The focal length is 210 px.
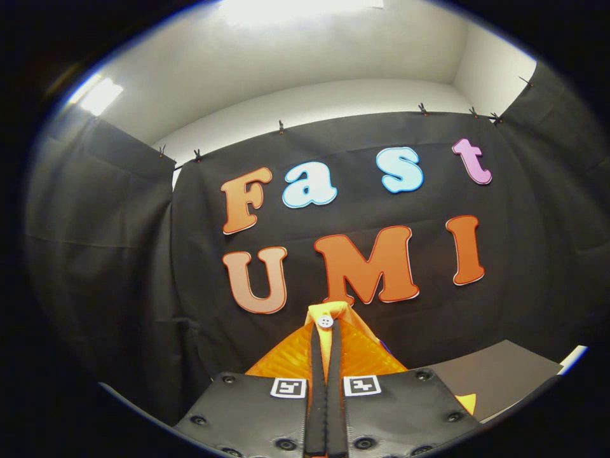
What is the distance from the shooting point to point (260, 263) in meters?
0.490

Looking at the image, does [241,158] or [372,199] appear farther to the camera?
[241,158]

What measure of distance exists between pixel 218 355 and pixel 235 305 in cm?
19.8

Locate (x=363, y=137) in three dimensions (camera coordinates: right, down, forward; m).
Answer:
(0.154, -0.290, 0.506)

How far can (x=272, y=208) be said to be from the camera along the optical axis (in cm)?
51.6

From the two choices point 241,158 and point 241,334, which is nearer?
point 241,334

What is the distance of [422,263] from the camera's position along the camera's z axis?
387 millimetres

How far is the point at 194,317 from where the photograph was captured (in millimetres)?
485

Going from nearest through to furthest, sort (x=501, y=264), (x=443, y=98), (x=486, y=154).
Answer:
(x=501, y=264) → (x=486, y=154) → (x=443, y=98)

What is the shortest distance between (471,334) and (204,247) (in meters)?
0.741

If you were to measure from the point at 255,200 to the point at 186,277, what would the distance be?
1.045ft

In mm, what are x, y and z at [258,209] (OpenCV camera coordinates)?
(-121, -58, 527)

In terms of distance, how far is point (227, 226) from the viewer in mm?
539

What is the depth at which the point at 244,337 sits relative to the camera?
457 millimetres

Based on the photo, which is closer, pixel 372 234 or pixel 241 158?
pixel 372 234

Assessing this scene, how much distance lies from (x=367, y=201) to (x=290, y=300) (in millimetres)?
313

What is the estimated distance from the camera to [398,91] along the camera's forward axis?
3.130ft

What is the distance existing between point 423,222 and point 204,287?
0.587m

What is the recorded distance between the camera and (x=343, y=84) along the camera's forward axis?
1090mm

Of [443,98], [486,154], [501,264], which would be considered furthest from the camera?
[443,98]

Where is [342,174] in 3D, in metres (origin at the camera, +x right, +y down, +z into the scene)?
(0.090, -0.154, 0.490)

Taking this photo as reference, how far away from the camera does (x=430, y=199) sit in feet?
1.360

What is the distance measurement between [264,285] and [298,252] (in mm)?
126
